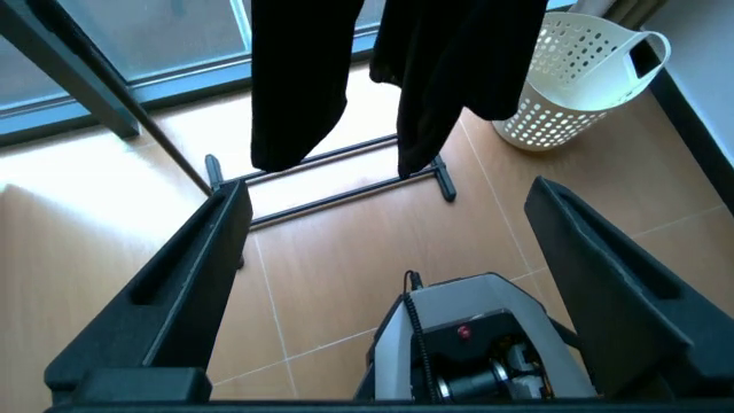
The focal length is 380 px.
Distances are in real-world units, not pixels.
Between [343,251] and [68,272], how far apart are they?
2.891 ft

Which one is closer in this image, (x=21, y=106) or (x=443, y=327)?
(x=443, y=327)

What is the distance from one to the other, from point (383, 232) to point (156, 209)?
0.77 m

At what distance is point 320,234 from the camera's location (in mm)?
1229

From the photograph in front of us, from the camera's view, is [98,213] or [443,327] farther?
[98,213]

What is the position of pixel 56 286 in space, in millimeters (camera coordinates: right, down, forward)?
(-967, 251, 1157)

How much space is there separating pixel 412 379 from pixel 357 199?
23.36 inches

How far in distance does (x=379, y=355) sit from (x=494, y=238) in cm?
57.2

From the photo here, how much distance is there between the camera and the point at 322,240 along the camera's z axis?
1222 mm

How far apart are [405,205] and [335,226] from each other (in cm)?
24.9

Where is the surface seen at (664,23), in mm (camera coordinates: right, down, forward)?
(1116, -680, 1356)

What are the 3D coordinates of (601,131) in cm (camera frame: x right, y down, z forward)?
(90.9, -28.9, 140.2)

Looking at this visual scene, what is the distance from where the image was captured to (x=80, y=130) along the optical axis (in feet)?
4.39

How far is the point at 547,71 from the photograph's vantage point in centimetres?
138.0

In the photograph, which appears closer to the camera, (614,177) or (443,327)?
(443,327)

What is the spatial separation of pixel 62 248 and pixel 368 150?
106.4cm

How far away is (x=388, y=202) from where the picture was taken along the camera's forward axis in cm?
127.4

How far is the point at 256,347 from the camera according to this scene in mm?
1109

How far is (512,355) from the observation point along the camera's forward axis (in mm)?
956

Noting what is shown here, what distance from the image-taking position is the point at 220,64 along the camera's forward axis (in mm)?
1385

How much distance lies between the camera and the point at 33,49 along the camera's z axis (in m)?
0.93
